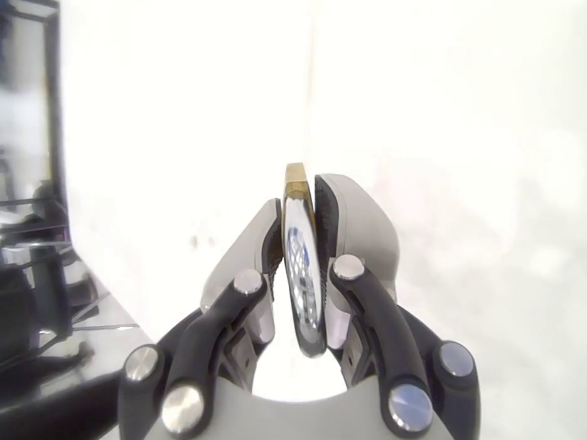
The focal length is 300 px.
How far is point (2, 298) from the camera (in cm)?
121.2
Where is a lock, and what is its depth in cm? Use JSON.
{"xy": [300, 262], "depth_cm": 9.7}
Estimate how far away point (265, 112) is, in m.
0.187
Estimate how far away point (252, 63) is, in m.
0.188
